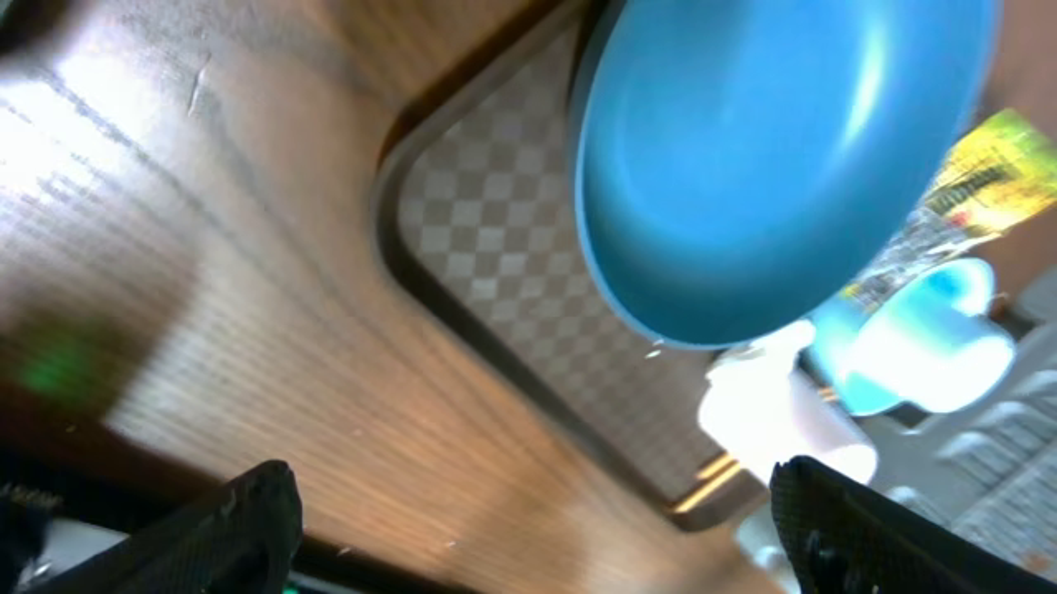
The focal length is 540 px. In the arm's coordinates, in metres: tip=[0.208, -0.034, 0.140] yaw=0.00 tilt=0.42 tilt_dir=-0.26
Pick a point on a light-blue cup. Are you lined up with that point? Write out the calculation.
Light-blue cup: at (922, 353)
Where the gripper would land: (383, 202)
Error right in the picture ≈ 0.276 m
Error up in the picture ≈ -0.108 m
Picture right, in the arm's axes = (cos(yaw), sin(yaw)) = (cos(0.00), sin(0.00)) = (1.000, 0.000)
Picture up, in the arm's axes = (-sin(yaw), cos(yaw)) = (0.000, 1.000)
Move = error right · picture right + error up · picture up = 0.276 · (1.000, 0.000) + (-0.108) · (0.000, 1.000) = (0.276, -0.108) m
Target = tip + move = (0.208, -0.034) + (0.276, -0.108) = (0.484, -0.142) m
Length of the move = √(0.276² + (-0.108)²) = 0.296 m
Lined up (within 0.02 m)? 0.296 ≥ 0.02, so no
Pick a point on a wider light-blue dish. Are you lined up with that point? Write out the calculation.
Wider light-blue dish: at (772, 113)
Where the gripper would land: (383, 202)
Error right in the picture ≈ 0.190 m
Error up in the picture ≈ 0.018 m
Picture right, in the arm's axes = (cos(yaw), sin(yaw)) = (cos(0.00), sin(0.00)) = (1.000, 0.000)
Picture up, in the arm's axes = (-sin(yaw), cos(yaw)) = (0.000, 1.000)
Move = error right · picture right + error up · picture up = 0.190 · (1.000, 0.000) + 0.018 · (0.000, 1.000) = (0.190, 0.018) m
Target = tip + move = (0.208, -0.034) + (0.190, 0.018) = (0.398, -0.016) m
Length of the move = √(0.190² + 0.018²) = 0.191 m
Lined up (within 0.02 m)? 0.191 ≥ 0.02, so no
